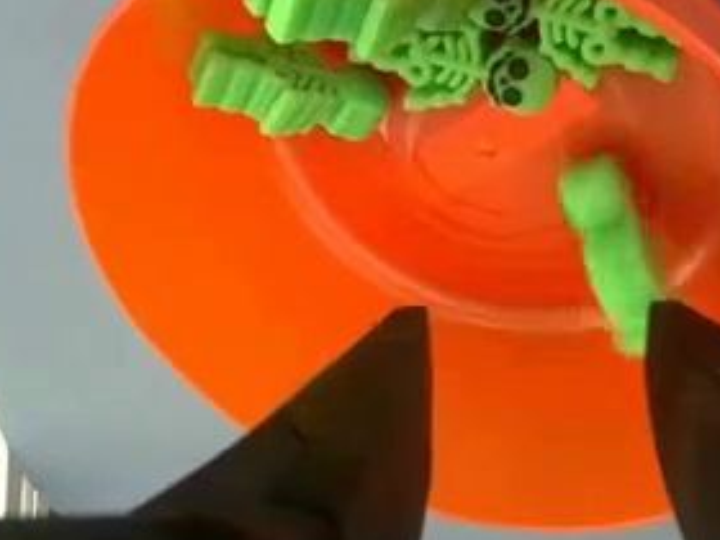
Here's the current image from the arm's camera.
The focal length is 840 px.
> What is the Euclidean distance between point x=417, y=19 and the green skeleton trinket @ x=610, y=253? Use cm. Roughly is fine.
Roughly 6 centimetres
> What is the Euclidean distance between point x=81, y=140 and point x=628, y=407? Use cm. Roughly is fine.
Roughly 11 centimetres
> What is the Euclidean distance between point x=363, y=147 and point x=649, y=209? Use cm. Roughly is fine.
Roughly 6 centimetres
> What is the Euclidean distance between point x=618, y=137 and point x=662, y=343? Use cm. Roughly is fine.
Roughly 6 centimetres
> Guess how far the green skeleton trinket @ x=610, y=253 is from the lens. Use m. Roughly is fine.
Roughly 0.14 metres
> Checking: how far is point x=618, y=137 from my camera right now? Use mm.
Roughly 146 millimetres
